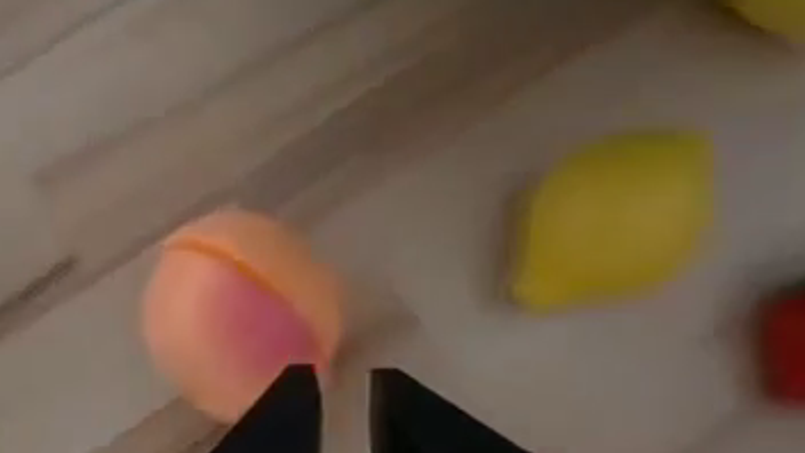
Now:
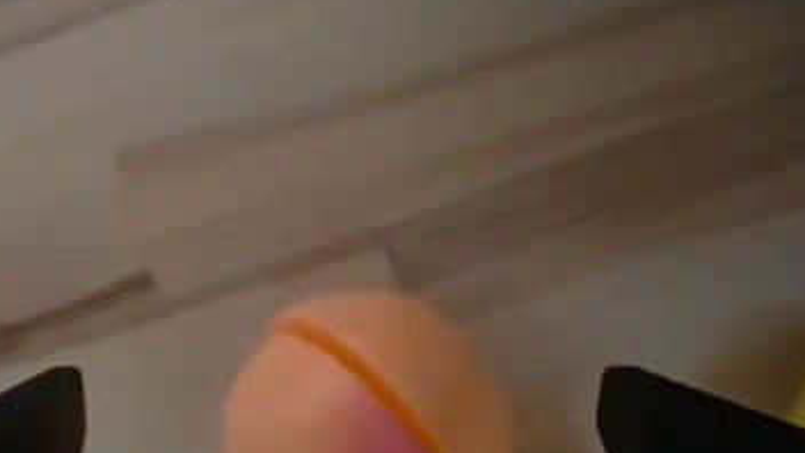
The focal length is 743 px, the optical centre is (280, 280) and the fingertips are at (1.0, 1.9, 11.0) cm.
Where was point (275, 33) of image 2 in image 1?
[127, 62]
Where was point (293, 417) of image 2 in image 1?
[184, 301]
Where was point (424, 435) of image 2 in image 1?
[268, 287]
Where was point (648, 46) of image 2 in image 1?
[389, 14]
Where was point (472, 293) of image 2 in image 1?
[304, 211]
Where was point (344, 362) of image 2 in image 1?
[208, 256]
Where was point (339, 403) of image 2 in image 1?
[210, 282]
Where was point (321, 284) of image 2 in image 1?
[196, 232]
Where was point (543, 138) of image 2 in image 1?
[328, 94]
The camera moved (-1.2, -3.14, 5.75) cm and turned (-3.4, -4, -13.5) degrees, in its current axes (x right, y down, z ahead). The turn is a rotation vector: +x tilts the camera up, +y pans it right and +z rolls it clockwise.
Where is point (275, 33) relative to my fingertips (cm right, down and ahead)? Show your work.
Match in image 1: (127, 62)
Lens distortion: small
Without the rotation = (127, 62) rotated by (3.4, 4, 13.5) degrees = (238, -8)
Disparity in y = -8 - 33 = -41 px
Pixels from centre = -8 - 280 = -288 px
Depth = (focal length × move down - pixels from centre × move ahead) / disparity = (743 × (-3.14) - (-288) × 5.75) / (-41) = (-2333.02 - (-1656)) / (-41) = -677.02 / (-41) = 16.5 cm
Right of the camera = (x - centre x) × depth / focal length = (275 - 280) × 16.5 / 743 = -0.1 cm
Down from the camera = (y - centre y) × depth / focal length = (33 - 280) × 16.5 / 743 = -5.5 cm
From the fingertips = (right, down, depth) - fingertips = (-0.1, -5.5, 16.5) - (1.0, 1.9, 11.0) = (-1.1, -7.4, 5.5) cm
Is that point where the fingertips would close? no
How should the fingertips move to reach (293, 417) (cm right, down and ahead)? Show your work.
Match in image 1: (184, 301)
Lens distortion: small
Without the rotation = (184, 301) rotated by (3.4, 4, 13.5) degrees = (239, 240)
Disparity in y = 240 - 417 = -177 px
Pixels from centre = 240 - 280 = -40 px
Depth = (focal length × move down - pixels from centre × move ahead) / disparity = (743 × (-3.14) - (-40) × 5.75) / (-177) = (-2333.02 - (-230)) / (-177) = -2103.02 / (-177) = 11.9 cm
Right of the camera = (x - centre x) × depth / focal length = (293 - 280) × 11.9 / 743 = 0.2 cm
Down from the camera = (y - centre y) × depth / focal length = (417 - 280) × 11.9 / 743 = 2.2 cm
From the fingertips = (right, down, depth) - fingertips = (0.2, 2.2, 11.9) - (1.0, 1.9, 11.0) = (-0.8, 0.3, 0.9) cm
Is that point where the fingertips would close? maybe
